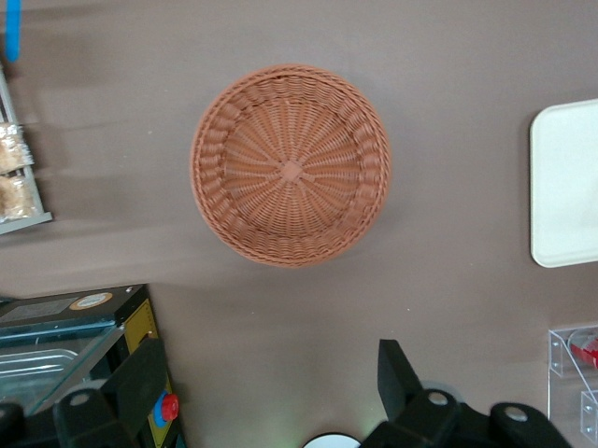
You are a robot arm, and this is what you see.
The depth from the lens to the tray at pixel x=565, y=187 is 589 millimeters.
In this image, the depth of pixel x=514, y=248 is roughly 616 millimeters.
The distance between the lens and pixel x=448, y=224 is 605 millimeters.
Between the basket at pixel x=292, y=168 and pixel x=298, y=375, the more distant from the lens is pixel x=298, y=375.
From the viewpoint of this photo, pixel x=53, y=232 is 602 millimeters away.
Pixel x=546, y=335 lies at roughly 654 millimeters from the camera.
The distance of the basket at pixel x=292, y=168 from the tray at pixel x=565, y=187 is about 448 millimeters.
